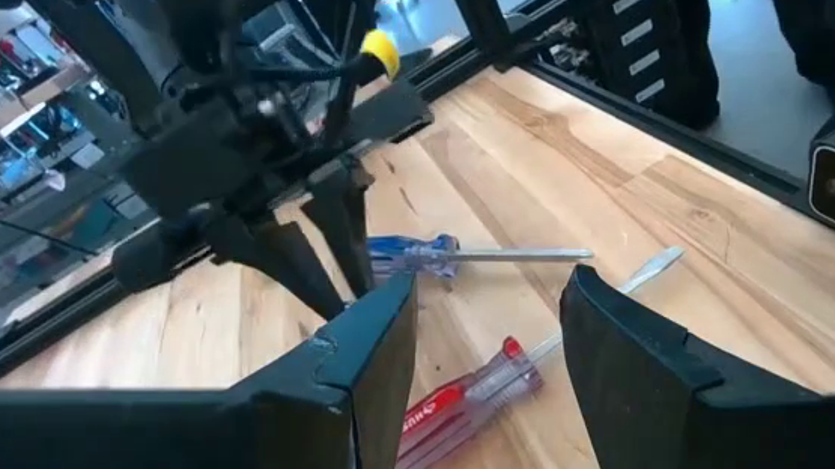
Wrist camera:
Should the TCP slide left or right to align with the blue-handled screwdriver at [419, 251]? That's left.
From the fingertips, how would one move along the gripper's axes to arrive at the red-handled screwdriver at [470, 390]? Go 0.1 cm left, 11.5 cm down and 10.3 cm forward.
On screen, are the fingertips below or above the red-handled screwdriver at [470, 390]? In the frame, the fingertips are above the red-handled screwdriver at [470, 390].
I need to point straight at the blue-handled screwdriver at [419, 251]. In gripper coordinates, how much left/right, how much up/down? The alignment correction needed for the blue-handled screwdriver at [419, 251] in the gripper's frame is 3.4 cm left and 9.3 cm down.
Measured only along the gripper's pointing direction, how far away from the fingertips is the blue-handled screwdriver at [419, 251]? Approximately 21.9 cm.
